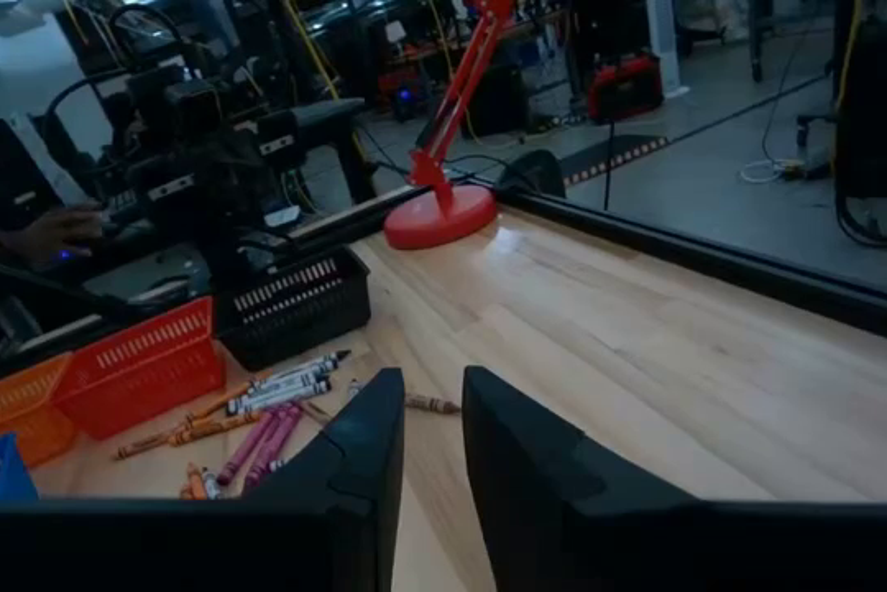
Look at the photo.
The vertical direction in the picture that takes the black basket near (303, 306) to the brown crayon near (207, 428) is down.
The sideways direction that takes the gripper away from the brown crayon near (207, 428) is right.
With respect to the fingertips, the black basket near (303, 306) shows up on the left side of the frame.
